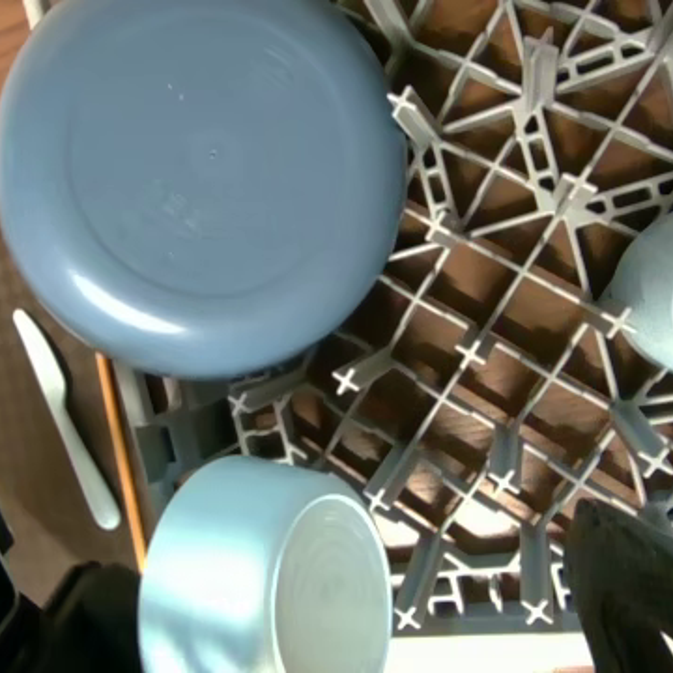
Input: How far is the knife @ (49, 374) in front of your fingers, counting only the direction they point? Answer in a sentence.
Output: Looking down the gripper's axis, the fingertips are behind the knife @ (49, 374) by 31.2 centimeters.
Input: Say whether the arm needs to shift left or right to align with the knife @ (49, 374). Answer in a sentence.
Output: From the hand's current position, the knife @ (49, 374) is to the left.
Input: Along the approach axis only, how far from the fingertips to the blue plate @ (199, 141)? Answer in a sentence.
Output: Looking down the gripper's axis, the fingertips are behind the blue plate @ (199, 141) by 18.6 centimeters.
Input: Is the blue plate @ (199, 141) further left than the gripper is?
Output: Yes
